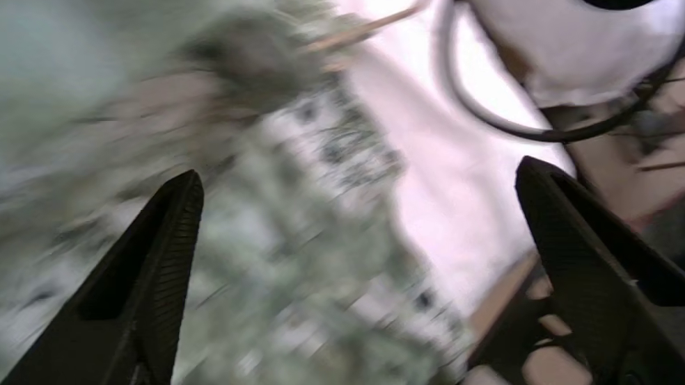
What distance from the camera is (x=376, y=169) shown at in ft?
1.355

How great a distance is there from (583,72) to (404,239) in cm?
81.5

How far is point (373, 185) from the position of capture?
1.321 ft

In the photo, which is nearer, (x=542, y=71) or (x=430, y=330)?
(x=430, y=330)

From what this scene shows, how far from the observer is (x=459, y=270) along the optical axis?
0.459 m

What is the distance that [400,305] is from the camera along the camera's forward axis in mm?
388

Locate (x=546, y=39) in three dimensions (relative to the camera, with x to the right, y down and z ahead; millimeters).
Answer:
(436, -328, 986)

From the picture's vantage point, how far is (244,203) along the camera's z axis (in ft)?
1.225

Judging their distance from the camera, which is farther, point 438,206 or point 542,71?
point 542,71

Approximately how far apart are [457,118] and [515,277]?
0.198m

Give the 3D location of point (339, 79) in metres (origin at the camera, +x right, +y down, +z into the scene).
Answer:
(-0.004, -0.108, 0.435)

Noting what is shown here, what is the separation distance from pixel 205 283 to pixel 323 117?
0.178 m

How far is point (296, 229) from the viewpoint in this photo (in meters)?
0.378

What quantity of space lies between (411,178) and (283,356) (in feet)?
0.664

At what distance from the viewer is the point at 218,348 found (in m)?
0.336

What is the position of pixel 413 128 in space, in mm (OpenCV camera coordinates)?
(70, -64, 455)

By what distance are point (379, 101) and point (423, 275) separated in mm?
176

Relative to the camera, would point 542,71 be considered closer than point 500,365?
No

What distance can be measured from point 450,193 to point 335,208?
142 mm

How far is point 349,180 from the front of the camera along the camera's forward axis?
0.390 m

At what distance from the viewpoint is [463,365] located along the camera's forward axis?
440mm
